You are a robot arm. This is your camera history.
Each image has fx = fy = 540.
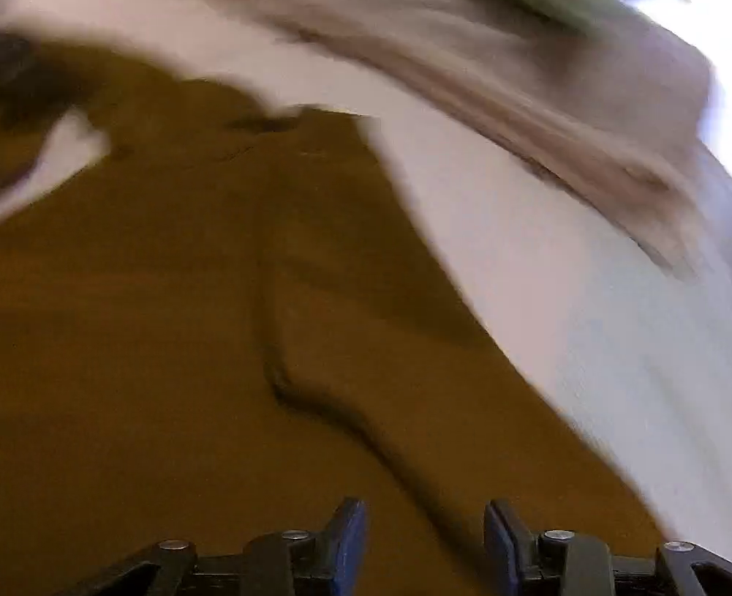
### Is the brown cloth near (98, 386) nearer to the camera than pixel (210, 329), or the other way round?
brown cloth near (98, 386)

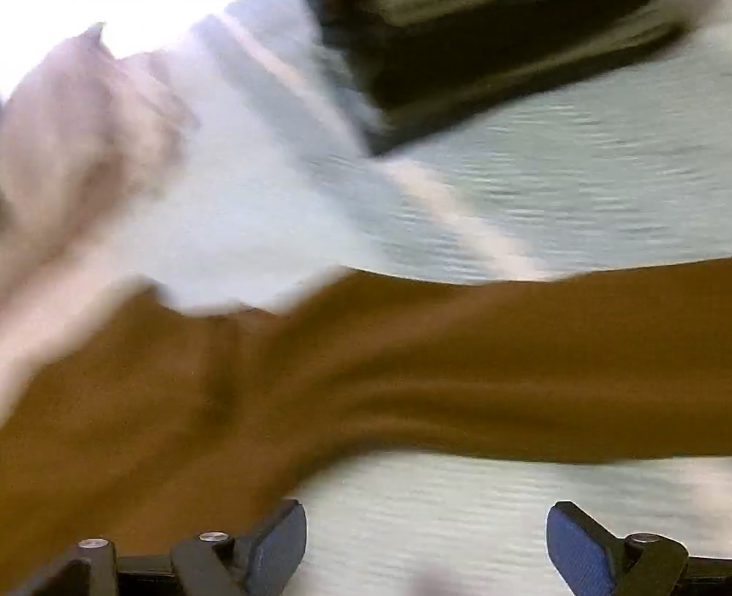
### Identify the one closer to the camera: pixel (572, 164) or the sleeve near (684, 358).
sleeve near (684, 358)

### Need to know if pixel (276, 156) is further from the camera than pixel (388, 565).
Yep.

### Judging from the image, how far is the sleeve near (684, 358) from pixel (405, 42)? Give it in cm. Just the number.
29.3

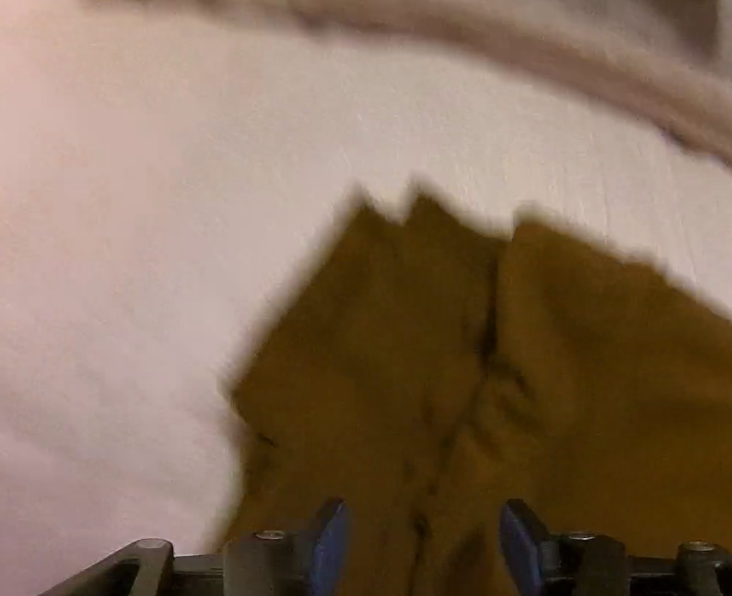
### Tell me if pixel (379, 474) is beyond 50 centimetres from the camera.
Nope.

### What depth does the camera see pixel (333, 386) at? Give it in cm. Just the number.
21.0

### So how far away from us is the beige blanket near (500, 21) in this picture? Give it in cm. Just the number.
38.7

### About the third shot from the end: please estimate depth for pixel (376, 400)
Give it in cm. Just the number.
27.7

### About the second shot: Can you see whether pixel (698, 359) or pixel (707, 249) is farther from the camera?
pixel (707, 249)

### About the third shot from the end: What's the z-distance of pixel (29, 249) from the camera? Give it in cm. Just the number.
26.9

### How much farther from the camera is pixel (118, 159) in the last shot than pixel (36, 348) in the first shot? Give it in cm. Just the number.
6.5

